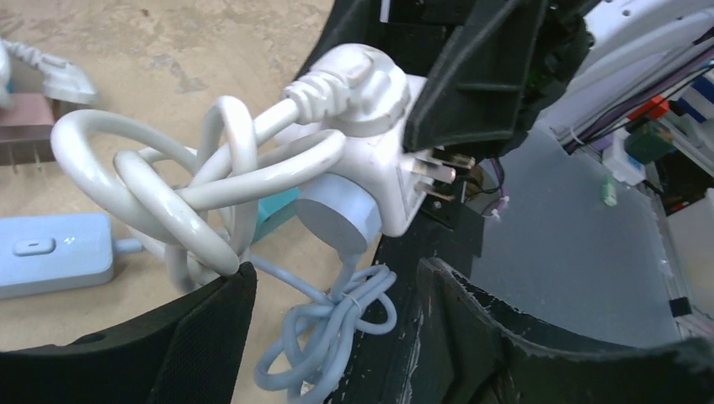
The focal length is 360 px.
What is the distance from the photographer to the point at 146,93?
13.18 inches

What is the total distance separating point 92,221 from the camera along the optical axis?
0.236 meters

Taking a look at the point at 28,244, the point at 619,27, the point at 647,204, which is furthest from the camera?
the point at 647,204

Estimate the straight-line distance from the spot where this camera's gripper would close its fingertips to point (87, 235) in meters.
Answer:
0.189

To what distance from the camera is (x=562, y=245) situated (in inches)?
20.81

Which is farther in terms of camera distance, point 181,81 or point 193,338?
point 181,81

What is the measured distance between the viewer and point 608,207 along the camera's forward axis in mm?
663

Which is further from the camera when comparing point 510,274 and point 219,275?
point 510,274

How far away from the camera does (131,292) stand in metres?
0.253

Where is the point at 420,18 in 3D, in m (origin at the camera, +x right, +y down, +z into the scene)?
(0.032, -0.104, 0.201)

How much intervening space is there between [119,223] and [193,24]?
0.257 m

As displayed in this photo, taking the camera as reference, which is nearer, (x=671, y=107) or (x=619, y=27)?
(x=619, y=27)

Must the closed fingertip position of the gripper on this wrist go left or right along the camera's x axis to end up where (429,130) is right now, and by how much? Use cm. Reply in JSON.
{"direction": "right", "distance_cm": 3.3}

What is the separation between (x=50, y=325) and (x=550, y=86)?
0.387 meters

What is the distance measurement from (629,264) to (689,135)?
808mm

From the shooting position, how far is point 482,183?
0.505 meters

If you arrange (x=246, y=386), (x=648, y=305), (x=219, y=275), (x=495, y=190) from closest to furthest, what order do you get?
(x=219, y=275) → (x=246, y=386) → (x=495, y=190) → (x=648, y=305)

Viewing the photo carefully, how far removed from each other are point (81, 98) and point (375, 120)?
10.56 inches

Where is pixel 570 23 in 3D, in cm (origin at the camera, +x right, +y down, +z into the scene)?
(14.2, -12.4, 24.4)

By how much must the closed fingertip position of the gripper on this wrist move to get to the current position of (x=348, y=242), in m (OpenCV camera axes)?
(0.002, -0.009, 0.004)

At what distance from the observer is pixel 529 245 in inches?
19.27

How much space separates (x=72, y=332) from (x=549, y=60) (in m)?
0.380

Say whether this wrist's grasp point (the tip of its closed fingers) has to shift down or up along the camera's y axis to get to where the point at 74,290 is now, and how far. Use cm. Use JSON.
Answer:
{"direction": "down", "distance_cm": 3.3}

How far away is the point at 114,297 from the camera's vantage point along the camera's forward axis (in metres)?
0.246

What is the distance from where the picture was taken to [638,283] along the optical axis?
1.905 ft

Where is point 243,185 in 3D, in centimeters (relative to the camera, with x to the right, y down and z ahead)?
(-3.2, -0.5, 9.6)

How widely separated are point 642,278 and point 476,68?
632mm
